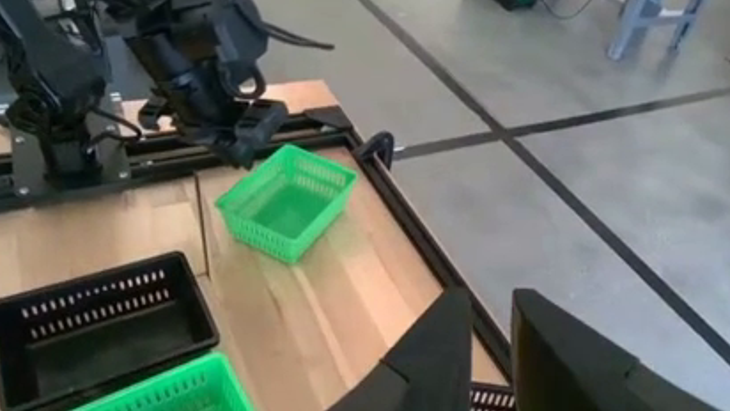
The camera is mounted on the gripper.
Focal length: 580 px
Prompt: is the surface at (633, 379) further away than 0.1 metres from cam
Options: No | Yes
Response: No

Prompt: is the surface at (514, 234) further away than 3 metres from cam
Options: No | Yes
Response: No

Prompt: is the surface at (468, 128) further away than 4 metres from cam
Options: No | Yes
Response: No

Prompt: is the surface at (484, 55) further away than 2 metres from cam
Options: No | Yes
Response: Yes

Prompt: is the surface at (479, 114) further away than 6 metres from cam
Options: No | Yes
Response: No

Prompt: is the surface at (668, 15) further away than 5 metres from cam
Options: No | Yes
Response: No

